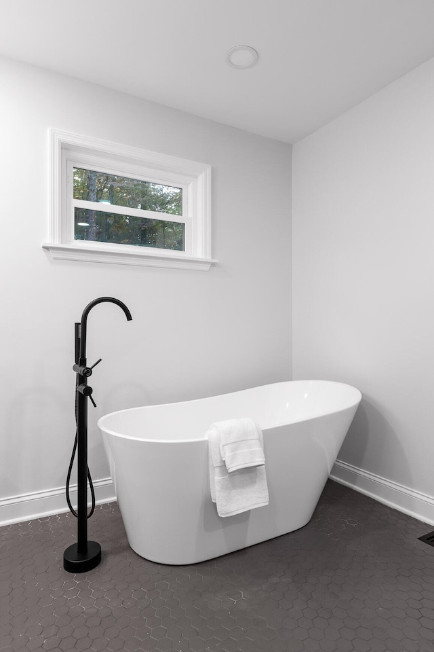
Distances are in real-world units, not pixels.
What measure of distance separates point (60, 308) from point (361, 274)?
196 centimetres

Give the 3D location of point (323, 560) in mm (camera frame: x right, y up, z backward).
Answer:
(502, -1109, -1855)

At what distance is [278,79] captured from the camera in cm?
240

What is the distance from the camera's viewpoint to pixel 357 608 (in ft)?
5.08

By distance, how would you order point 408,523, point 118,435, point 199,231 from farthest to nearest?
point 199,231 > point 408,523 > point 118,435

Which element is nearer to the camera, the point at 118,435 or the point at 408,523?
the point at 118,435

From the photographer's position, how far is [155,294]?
263 cm

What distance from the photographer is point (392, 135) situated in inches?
96.3

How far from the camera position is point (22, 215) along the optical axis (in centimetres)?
221

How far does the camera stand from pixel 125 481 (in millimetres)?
1755

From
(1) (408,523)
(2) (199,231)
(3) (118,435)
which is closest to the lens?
(3) (118,435)

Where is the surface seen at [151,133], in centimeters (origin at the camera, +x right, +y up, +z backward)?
(-44, 128, -261)

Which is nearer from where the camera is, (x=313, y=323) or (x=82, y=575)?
(x=82, y=575)

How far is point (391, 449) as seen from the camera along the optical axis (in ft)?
8.06

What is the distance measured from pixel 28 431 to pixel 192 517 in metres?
1.11

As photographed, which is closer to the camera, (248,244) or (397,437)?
(397,437)

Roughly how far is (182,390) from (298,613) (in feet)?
4.89

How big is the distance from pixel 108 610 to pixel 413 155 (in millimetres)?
2765

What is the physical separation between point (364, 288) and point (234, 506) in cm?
167

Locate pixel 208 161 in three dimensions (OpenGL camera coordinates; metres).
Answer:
(-0.06, 1.19, -2.84)

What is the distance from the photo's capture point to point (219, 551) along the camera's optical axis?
186 centimetres

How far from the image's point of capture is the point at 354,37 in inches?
80.2

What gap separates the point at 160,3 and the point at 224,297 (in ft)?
5.64
